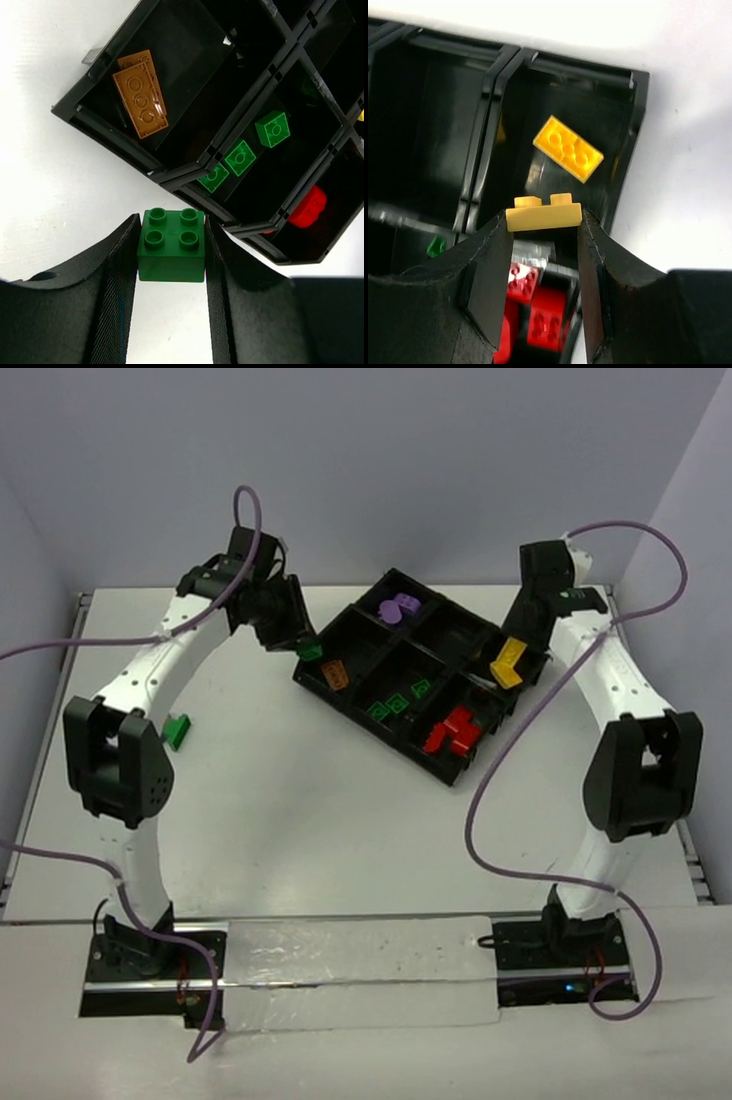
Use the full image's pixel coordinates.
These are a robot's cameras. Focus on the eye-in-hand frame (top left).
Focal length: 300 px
would the brown plate located at (141, 94) be more than 0.71 inches across
Answer:
yes
Which of the two, the green brick located at (171, 245) or the brown plate located at (141, 94), is further from the camera?
Answer:
the brown plate
Please report the distance between the lens and the black tray located at (117, 148). Answer in inches.
Answer:
10.7 inches
What size is the brown plate located at (141, 94) along its longest edge? Answer in inches.
Answer:
2.5 inches
